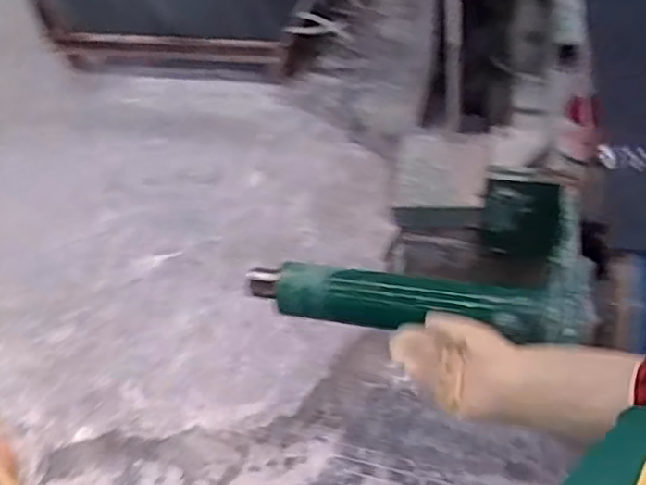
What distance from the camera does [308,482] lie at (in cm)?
138.8

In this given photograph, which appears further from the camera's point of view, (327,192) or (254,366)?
(327,192)

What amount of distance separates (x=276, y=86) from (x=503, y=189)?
78.02 inches

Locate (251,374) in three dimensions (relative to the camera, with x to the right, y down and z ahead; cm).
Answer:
(-19.4, 35.7, 160.2)

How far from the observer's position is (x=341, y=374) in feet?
5.079

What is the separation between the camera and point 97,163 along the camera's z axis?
215.7 centimetres

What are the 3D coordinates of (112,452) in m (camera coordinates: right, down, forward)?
(-0.529, 0.527, 1.487)

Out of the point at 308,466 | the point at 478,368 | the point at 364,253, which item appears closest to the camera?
the point at 478,368

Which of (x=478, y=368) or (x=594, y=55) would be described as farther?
(x=594, y=55)

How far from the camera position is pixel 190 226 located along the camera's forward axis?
2020 mm

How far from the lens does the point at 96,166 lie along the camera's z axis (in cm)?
214.8

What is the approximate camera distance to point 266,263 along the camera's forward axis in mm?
1971

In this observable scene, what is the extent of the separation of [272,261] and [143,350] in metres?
0.521

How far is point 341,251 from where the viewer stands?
1.910 metres

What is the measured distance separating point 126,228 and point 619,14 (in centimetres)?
155.6

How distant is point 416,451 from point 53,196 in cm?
149.4

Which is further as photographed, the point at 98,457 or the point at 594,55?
the point at 98,457

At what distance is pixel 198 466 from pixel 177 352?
0.334 m

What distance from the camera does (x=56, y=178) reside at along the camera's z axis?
208.2 centimetres

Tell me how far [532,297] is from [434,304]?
0.142 metres

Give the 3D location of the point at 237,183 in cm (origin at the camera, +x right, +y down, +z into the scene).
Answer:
(-31.7, -21.7, 219.0)

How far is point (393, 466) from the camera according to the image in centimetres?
137.9

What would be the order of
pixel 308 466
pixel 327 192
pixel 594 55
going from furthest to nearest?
pixel 327 192 → pixel 308 466 → pixel 594 55
